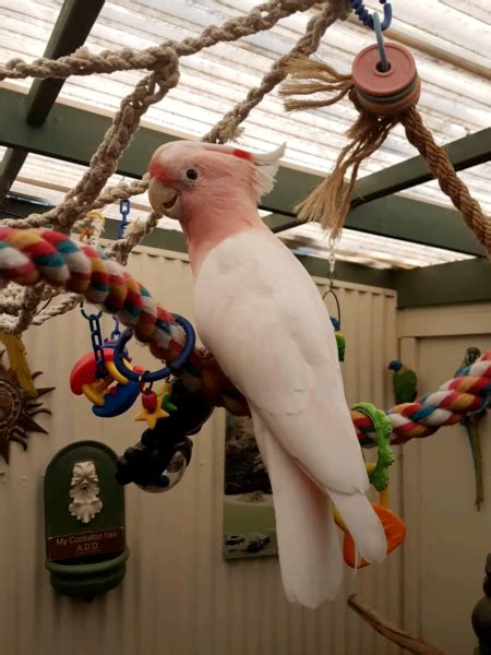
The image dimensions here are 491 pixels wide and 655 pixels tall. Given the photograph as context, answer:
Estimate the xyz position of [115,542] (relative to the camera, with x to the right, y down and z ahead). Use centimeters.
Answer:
(-41, 67, 171)

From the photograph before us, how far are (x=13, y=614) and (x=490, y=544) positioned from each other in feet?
5.46

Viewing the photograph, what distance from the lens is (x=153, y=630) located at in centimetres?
188

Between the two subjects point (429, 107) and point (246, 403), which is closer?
point (246, 403)

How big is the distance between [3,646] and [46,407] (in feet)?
2.36

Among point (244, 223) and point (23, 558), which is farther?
point (23, 558)

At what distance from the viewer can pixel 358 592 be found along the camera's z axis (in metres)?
2.27

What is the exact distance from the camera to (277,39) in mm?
1054

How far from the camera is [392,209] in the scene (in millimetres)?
1666

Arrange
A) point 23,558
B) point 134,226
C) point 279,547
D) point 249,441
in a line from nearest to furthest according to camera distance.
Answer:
1. point 279,547
2. point 134,226
3. point 23,558
4. point 249,441

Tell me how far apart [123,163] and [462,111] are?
776 millimetres

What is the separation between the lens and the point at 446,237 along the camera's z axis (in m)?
1.75

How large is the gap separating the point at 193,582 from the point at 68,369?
0.89 meters

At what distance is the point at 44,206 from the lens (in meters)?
1.84

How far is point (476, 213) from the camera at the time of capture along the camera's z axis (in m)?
0.61

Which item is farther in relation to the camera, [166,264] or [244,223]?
[166,264]

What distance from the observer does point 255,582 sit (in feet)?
6.77

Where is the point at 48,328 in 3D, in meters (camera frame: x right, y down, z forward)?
(-0.63, 0.00, 1.74)

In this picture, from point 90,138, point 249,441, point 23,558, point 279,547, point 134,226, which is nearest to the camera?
point 279,547

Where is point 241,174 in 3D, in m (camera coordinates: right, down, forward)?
(0.00, -0.16, 0.57)

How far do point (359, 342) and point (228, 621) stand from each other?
1.19 meters

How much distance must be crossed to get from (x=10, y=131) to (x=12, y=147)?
0.04 m

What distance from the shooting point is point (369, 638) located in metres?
2.29
